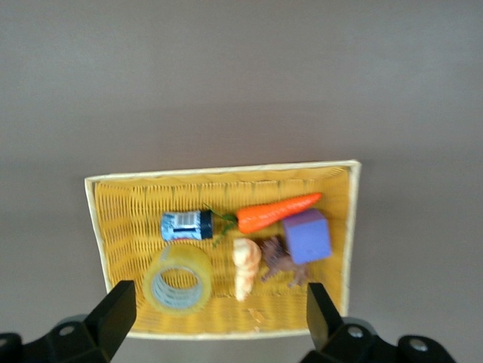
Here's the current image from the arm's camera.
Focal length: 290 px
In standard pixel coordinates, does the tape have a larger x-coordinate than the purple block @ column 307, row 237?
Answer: no
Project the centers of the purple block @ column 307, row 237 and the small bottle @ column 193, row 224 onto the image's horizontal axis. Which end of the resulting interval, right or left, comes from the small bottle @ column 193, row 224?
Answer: left
